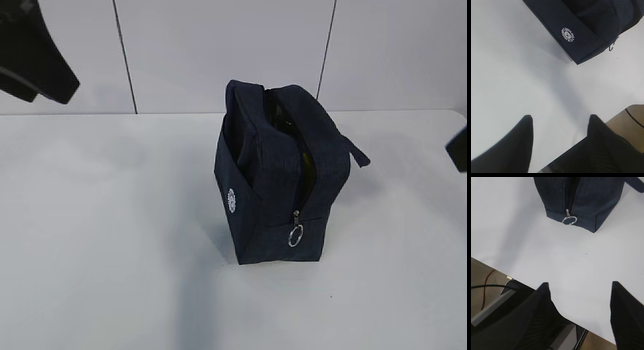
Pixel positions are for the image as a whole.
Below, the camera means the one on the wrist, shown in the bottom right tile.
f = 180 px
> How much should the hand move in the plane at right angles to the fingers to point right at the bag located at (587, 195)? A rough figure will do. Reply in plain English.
1 inch right and 2 inches up.
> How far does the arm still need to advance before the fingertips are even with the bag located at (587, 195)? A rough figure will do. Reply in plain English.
It's 7 inches.
